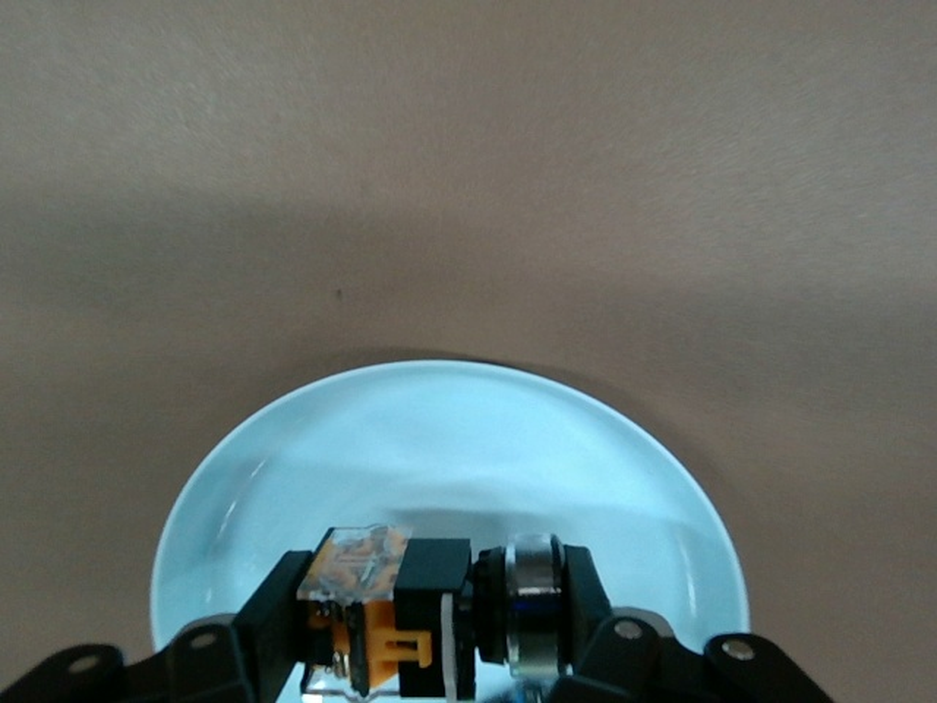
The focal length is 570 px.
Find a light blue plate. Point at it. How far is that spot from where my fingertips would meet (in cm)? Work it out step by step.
Where the fingertips would meet: at (437, 572), depth ≈ 16.4 cm
Light blue plate: at (486, 453), depth ≈ 17.7 cm
Forward = object depth − fingertip depth = 17.7 − 16.4 = 1.3 cm
Right of the fingertips ≈ 1.5 cm
Down from the fingertips ≈ -3.2 cm
Straight-line distance = √(forward² + right² + down²) = √(1.3² + 1.5² + (-3.2)²) = 3.8 cm
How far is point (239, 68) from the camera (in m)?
0.157
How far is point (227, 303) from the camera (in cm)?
17.3
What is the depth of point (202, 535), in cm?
18.2
